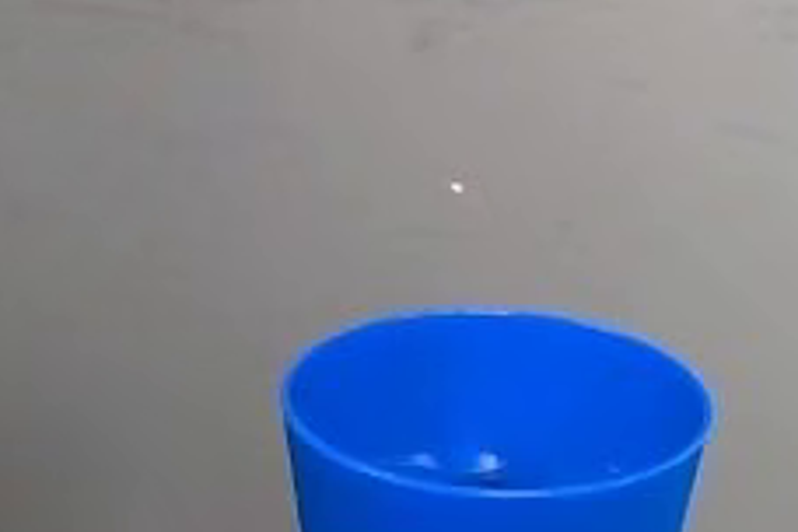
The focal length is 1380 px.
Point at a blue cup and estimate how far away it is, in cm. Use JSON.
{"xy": [516, 449], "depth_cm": 23.2}
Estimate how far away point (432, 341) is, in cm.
23.3
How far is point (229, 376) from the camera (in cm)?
76.2
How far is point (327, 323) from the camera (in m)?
0.716
